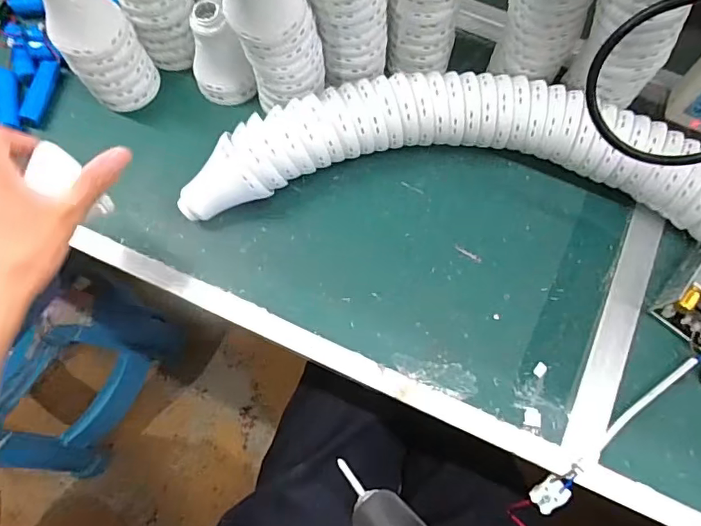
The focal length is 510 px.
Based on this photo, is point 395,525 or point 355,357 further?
point 355,357

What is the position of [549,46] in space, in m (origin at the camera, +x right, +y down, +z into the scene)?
(0.174, -0.188, 0.435)

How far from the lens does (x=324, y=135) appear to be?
1.464ft

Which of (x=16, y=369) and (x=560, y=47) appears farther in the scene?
(x=16, y=369)

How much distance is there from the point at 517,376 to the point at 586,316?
8.4 centimetres

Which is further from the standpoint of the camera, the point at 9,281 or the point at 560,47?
the point at 560,47

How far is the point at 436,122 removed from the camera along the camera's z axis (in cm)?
45.3

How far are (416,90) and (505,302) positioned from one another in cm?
20.6

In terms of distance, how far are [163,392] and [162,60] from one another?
80.6 centimetres

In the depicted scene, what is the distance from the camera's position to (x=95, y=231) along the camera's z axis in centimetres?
48.0

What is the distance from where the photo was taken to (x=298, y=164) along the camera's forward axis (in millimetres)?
451

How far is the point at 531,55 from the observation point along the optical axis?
1.491 ft

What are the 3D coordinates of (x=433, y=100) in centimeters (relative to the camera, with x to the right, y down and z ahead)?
(7.4, -14.4, 44.7)

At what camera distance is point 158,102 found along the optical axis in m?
0.530

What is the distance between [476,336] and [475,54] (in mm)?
301

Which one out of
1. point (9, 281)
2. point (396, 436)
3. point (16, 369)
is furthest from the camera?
point (16, 369)

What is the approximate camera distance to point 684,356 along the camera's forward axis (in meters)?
0.419

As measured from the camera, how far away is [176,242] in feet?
1.576

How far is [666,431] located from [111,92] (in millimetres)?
584

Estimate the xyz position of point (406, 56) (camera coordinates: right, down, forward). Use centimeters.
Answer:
(5.6, -20.4, 50.1)

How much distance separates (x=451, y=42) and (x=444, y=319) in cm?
27.5

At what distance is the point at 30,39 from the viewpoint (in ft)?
1.751

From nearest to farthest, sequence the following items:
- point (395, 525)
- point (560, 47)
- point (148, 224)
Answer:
point (395, 525) < point (560, 47) < point (148, 224)
